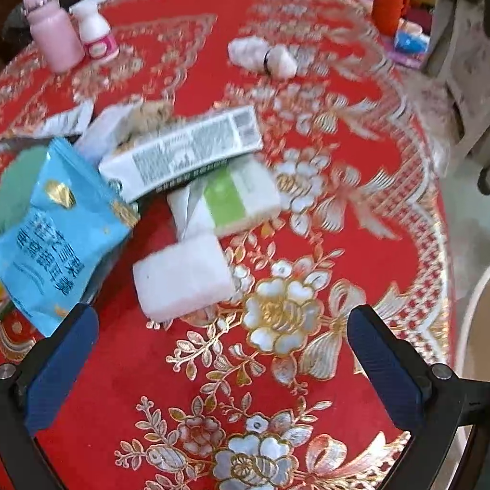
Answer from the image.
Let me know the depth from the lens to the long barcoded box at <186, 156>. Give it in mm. 203 mm
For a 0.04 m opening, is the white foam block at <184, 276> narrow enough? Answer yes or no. no
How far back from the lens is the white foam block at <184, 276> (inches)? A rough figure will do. 7 in
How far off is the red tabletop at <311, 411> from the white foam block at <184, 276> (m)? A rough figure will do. 0.11 m
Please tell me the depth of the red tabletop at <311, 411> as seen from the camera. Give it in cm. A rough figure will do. 15 cm
